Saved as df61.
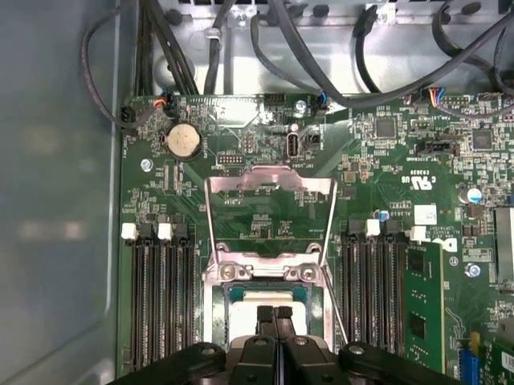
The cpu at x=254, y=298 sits 18cm from the camera.
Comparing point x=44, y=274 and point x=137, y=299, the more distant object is point x=137, y=299.
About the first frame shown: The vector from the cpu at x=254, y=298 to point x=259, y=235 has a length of 4cm.
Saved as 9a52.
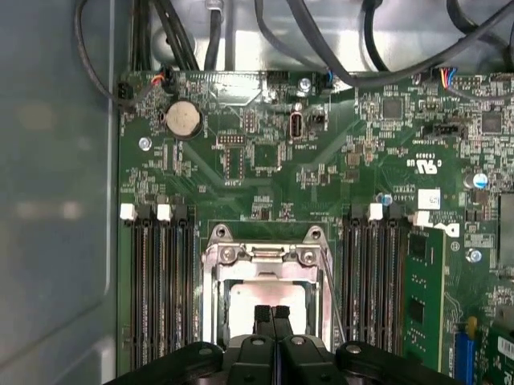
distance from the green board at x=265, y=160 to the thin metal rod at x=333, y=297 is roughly 9cm
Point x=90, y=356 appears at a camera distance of 17cm.
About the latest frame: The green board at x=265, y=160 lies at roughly 19cm from the camera.
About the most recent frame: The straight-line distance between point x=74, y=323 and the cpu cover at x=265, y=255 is 10cm.
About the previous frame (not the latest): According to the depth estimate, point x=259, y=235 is 19cm from the camera.
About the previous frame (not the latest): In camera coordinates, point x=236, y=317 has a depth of 18cm.
